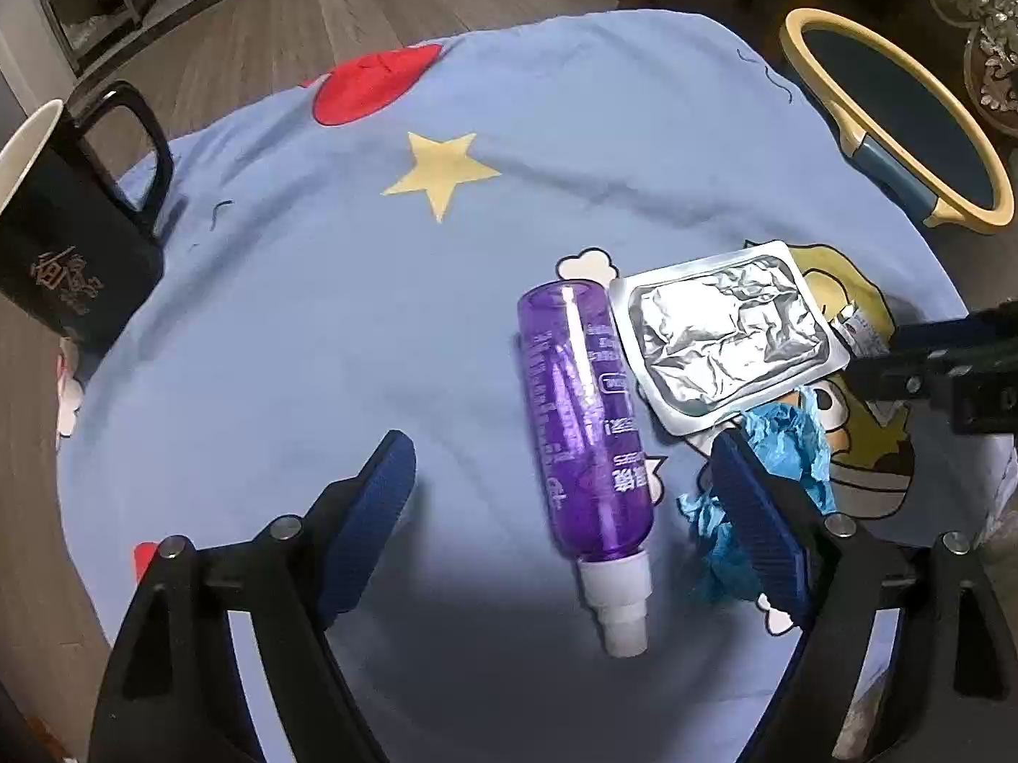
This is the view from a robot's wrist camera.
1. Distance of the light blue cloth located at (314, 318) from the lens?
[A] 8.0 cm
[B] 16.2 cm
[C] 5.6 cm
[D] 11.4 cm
[B]
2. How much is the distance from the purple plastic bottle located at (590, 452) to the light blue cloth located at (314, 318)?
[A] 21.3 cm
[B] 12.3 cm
[B]
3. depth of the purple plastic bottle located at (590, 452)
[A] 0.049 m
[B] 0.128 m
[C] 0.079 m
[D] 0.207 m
[B]
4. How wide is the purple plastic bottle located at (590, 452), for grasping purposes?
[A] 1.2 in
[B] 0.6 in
[A]
